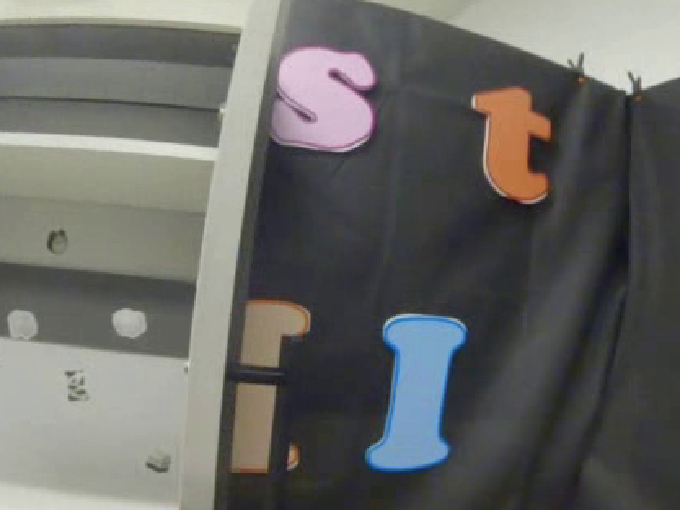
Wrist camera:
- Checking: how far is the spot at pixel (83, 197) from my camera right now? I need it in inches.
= 26.1
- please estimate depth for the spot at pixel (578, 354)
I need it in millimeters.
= 827
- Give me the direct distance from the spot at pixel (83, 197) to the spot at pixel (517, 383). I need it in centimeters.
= 74.4
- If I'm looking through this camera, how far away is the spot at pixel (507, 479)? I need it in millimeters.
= 778
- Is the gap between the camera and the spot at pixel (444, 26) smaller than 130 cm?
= yep
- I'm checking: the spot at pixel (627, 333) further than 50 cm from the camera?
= yep
